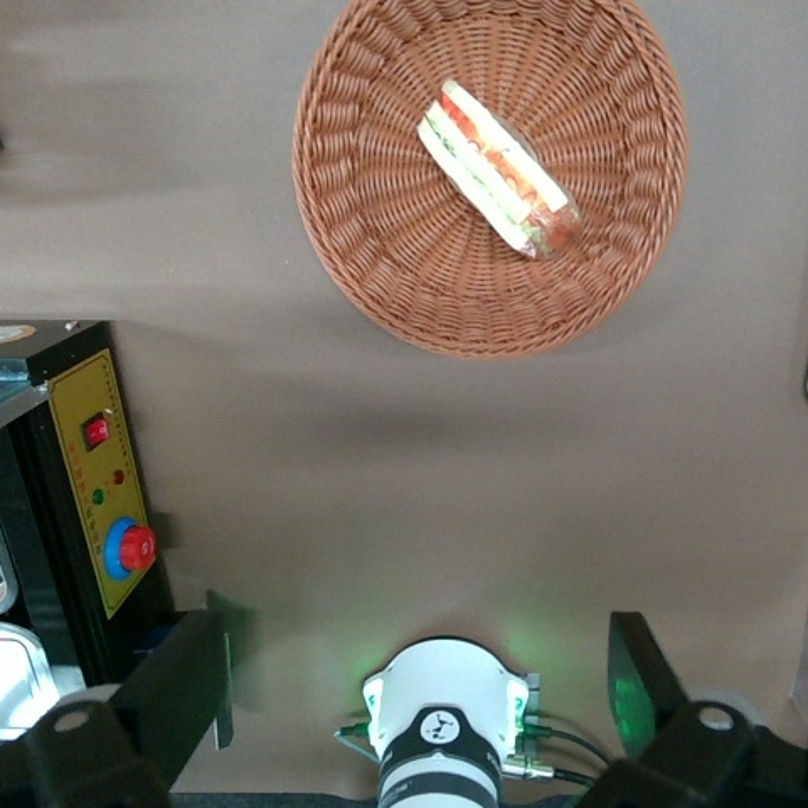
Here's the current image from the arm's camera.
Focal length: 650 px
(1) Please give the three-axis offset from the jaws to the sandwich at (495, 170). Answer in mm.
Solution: 31 millimetres to the right, 169 millimetres up, 317 millimetres forward
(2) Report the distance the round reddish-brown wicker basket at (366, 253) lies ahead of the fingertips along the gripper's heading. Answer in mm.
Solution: About 403 millimetres
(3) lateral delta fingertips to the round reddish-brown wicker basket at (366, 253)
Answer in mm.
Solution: 72 millimetres to the left
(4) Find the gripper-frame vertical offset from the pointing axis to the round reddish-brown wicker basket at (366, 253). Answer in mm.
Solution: 120 millimetres up
